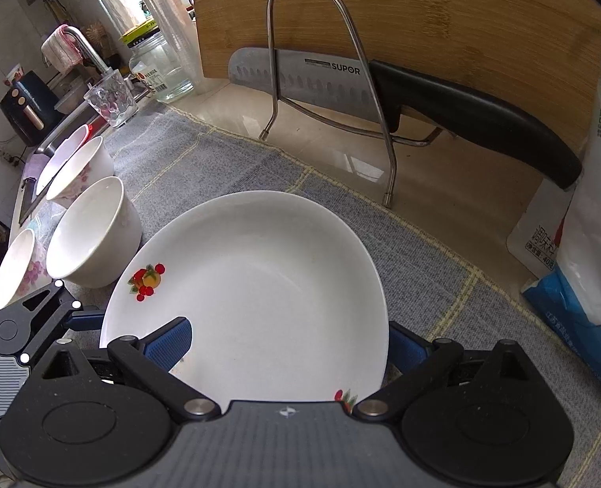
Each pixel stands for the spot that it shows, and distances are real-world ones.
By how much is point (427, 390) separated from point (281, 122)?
0.279m

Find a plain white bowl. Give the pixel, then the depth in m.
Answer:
(91, 235), 0.250 m

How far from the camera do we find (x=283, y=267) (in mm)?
181

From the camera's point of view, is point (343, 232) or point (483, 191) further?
point (483, 191)

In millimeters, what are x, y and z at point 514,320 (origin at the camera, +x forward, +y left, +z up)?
(132, -124, -43)

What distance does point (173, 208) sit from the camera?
0.833ft

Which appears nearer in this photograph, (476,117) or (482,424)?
(482,424)

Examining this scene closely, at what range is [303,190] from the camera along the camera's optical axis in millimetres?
226

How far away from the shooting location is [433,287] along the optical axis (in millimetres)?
159

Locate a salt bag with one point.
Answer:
[581,259]

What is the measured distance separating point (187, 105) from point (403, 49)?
1.168ft

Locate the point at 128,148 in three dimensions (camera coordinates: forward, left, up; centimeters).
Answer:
(36.4, 25.2, 14.3)

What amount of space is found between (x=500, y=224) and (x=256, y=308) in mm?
173

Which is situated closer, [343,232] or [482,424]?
[482,424]

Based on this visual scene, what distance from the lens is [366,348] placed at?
0.126 metres

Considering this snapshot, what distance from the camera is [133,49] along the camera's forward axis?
0.342 metres

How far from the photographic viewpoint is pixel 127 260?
8.64 inches

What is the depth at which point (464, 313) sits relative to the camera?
0.145m

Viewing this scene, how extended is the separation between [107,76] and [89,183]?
29.7 cm
